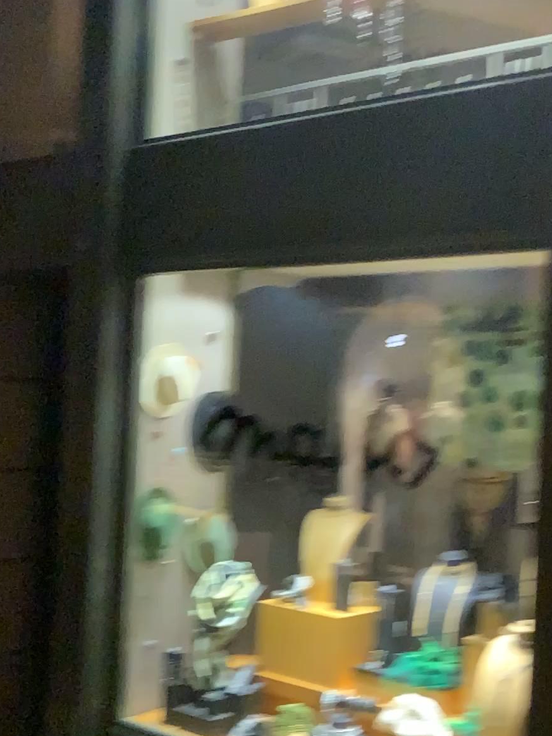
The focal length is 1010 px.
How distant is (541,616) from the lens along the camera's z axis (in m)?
2.85

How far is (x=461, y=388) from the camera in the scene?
4642 mm

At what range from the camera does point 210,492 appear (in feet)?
14.7

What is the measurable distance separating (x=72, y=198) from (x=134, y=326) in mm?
614

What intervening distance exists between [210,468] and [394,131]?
178 cm

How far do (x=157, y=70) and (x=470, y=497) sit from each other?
2.26 meters

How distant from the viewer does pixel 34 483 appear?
4.76 metres

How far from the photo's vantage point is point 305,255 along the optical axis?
11.7 feet

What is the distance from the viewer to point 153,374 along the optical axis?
416cm

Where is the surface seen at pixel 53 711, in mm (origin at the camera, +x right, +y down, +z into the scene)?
(-897, 1385, 3980)

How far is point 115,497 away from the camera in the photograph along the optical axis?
3.98 meters

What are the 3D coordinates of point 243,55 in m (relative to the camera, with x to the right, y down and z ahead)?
(-0.15, -1.38, 4.53)

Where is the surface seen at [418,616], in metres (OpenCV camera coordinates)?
(0.57, 0.99, 4.05)

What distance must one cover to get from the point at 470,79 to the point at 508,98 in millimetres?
156

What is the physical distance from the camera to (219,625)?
13.3 ft

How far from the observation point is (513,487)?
14.5 ft

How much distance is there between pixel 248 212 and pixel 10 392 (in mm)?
1699
